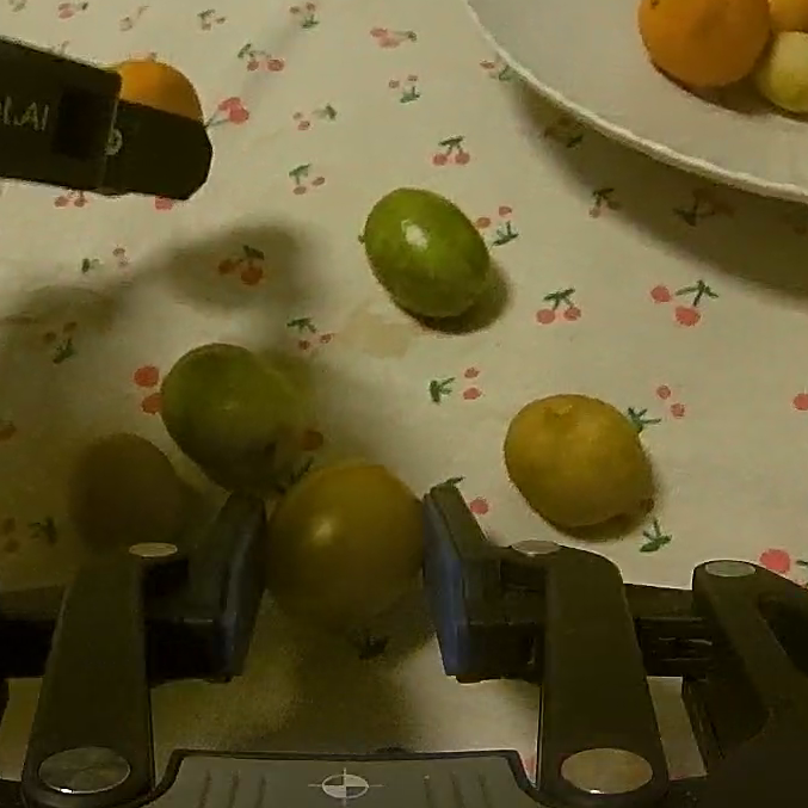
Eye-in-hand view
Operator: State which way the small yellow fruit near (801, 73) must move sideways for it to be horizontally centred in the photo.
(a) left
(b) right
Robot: a
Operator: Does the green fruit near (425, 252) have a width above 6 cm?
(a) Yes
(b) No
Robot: b
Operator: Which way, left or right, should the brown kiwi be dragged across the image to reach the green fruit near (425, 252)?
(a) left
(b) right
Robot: b
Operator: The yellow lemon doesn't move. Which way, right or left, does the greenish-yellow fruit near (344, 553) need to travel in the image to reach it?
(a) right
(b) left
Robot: a
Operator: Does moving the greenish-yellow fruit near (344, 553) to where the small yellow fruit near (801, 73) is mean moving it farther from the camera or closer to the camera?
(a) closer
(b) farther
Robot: b
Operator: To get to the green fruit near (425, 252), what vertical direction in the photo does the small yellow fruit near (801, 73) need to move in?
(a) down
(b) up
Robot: a
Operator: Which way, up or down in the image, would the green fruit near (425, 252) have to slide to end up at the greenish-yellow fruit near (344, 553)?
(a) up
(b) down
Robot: b
